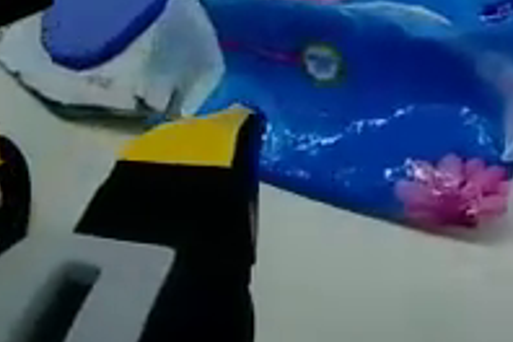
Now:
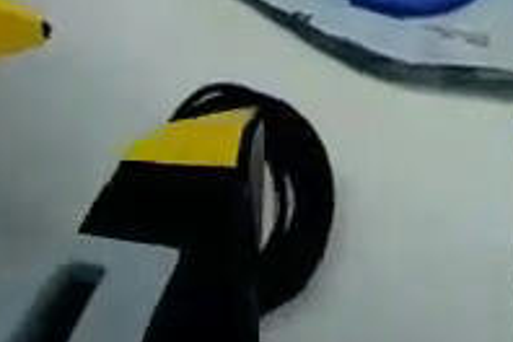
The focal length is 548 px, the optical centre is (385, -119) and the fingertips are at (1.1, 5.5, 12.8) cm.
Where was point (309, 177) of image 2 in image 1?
[20, 202]
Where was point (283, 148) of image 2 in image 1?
[13, 179]
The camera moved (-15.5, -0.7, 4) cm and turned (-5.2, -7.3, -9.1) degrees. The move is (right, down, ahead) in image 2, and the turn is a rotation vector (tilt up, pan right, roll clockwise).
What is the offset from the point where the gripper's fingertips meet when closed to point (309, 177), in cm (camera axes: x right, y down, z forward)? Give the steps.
In image 1: (20, 202)
Lens distortion: too large to triangulate
Depth by eye ≈ 19.4 cm
Right of the camera ≈ -3.0 cm
Down from the camera ≈ 11.8 cm
From the fingertips = (right, down, depth) − fingertips = (-3.0, 11.8, 19.4) − (1.1, 5.5, 12.8) = (-4.1, 6.3, 6.6) cm
Between the fingers? no
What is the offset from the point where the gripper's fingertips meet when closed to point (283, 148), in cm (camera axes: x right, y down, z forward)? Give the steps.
In image 1: (13, 179)
Lens distortion: too large to triangulate
Depth by eye ≈ 20.7 cm
Right of the camera ≈ -4.3 cm
Down from the camera ≈ 11.2 cm
From the fingertips = (right, down, depth) − fingertips = (-4.3, 11.2, 20.7) − (1.1, 5.5, 12.8) = (-5.4, 5.7, 7.9) cm
Between the fingers? no
